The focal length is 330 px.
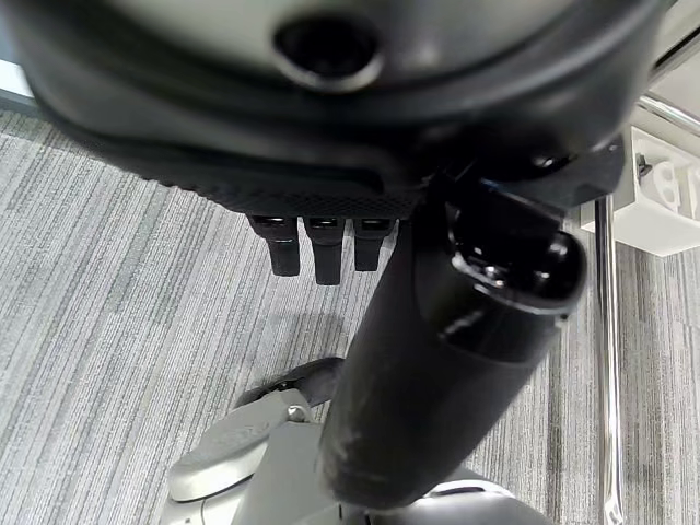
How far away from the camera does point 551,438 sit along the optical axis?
69.5 centimetres

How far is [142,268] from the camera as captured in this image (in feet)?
1.84

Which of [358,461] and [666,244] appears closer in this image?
[358,461]

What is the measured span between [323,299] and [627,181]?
0.71m

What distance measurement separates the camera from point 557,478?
677 mm

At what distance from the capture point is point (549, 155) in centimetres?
6.1

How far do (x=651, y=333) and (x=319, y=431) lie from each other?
97.7 centimetres

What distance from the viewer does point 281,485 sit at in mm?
187

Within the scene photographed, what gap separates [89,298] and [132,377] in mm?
146

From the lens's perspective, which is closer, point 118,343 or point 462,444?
point 462,444

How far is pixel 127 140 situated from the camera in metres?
0.06

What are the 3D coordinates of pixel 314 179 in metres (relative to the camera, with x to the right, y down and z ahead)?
(-0.010, -0.018, 0.063)

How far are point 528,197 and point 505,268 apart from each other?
0.045ft

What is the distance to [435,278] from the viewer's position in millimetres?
65

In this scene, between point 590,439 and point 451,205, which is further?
point 590,439

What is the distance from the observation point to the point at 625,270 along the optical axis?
0.87 meters

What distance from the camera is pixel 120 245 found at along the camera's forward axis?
561 mm

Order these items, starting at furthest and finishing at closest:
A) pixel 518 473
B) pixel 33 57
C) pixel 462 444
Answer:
pixel 518 473 → pixel 462 444 → pixel 33 57

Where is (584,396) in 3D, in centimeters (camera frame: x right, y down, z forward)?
(48.5, 26.7, 74.0)

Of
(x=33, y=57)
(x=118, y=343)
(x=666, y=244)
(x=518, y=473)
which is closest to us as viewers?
(x=33, y=57)

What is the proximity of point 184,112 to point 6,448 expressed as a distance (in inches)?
27.37

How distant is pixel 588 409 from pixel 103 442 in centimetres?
91.8

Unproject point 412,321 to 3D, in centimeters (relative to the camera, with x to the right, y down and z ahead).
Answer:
(1.0, 0.9, 6.9)
